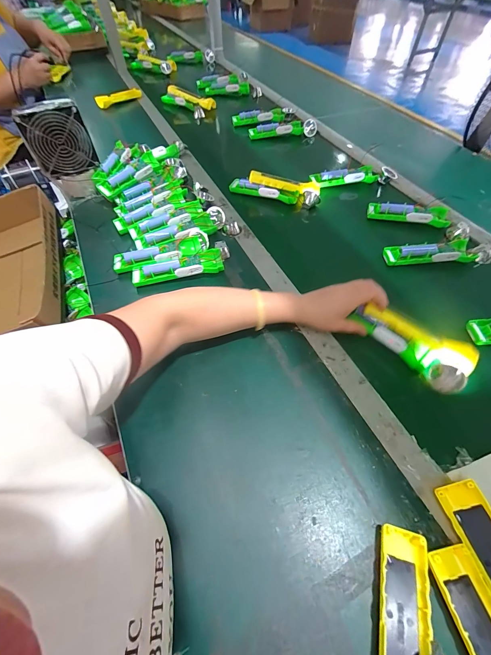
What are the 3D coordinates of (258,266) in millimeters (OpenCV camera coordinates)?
(26, -119, 567)

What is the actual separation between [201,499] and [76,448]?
0.641 ft

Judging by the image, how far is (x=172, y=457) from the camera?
36.6 cm

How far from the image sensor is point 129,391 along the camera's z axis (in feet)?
1.345

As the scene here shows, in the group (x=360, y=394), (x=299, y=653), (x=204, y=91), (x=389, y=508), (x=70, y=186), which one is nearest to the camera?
(x=299, y=653)

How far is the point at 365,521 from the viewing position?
0.322 meters

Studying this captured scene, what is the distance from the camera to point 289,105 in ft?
3.324

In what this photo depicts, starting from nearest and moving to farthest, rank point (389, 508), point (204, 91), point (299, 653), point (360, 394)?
point (299, 653) → point (389, 508) → point (360, 394) → point (204, 91)

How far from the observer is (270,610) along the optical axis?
0.932 feet

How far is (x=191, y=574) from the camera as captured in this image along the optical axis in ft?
0.989

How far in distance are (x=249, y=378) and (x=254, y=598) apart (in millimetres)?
239

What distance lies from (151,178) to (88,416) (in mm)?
631

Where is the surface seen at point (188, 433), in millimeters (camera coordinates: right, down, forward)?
(-76, 141, 383)

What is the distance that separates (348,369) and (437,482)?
0.556ft

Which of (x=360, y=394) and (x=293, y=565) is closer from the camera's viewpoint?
(x=293, y=565)

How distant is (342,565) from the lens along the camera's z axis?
11.79 inches

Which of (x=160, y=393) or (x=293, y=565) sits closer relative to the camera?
(x=293, y=565)

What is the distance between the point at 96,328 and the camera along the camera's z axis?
0.280 meters

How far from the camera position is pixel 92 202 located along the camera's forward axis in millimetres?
696

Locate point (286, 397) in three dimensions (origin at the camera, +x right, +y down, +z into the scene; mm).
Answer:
(57, 98, 406)

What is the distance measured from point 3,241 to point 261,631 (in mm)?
999

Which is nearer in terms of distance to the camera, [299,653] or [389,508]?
[299,653]

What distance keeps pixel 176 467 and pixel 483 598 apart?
342mm
